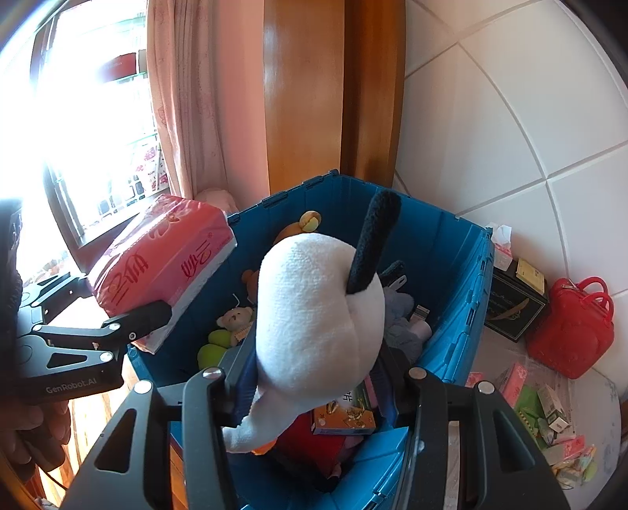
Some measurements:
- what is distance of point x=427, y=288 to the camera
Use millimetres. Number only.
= 553
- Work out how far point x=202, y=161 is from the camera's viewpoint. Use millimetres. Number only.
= 1151
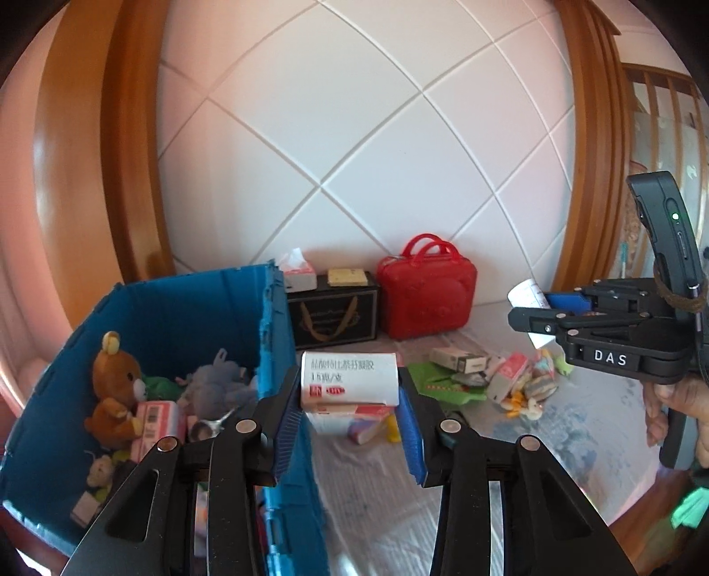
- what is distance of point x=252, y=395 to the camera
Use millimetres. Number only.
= 416
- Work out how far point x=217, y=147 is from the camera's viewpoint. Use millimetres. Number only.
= 565
